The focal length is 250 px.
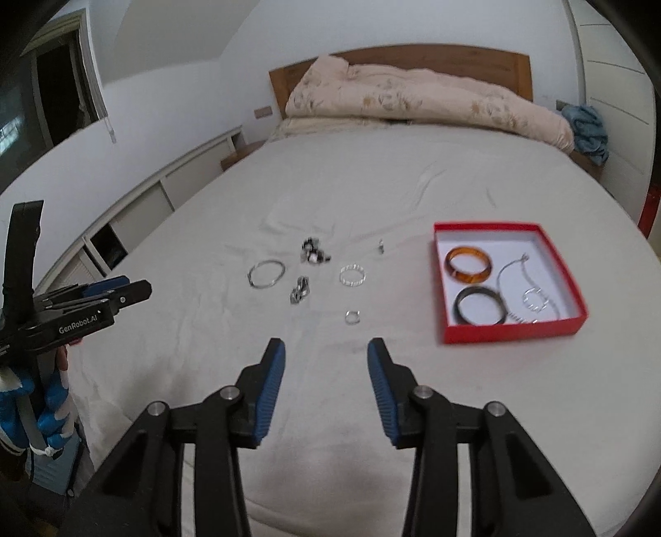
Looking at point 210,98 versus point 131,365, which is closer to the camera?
point 131,365

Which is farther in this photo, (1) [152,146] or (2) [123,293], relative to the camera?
(1) [152,146]

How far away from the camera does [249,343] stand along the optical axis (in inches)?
13.02

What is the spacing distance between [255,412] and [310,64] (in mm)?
1937

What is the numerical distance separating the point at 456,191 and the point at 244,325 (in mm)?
528

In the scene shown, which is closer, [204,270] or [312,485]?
[312,485]

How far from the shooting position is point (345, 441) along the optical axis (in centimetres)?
21.4

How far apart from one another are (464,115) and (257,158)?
1.05 m

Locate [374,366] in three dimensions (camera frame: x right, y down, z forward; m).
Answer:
(0.020, 0.036, 0.099)

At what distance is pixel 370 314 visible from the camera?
12.77 inches

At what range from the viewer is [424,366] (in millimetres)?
255

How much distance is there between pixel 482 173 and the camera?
0.57m

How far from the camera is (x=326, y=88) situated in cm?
119.0

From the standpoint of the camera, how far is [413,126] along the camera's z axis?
42.34 inches

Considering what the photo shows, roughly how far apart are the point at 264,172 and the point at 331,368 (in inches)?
32.78

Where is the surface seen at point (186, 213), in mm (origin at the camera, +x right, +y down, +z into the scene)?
(-513, -237, 807)

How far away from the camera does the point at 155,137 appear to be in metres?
1.14

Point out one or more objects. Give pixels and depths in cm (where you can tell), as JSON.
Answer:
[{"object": "clear bracelet", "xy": [353, 274]}, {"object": "silver chain", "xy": [500, 281]}, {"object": "thin silver bangle", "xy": [267, 274]}, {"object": "red box", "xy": [512, 331], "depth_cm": 22.4}, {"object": "amber bangle", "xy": [469, 264]}, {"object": "dark bangle", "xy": [480, 308]}]
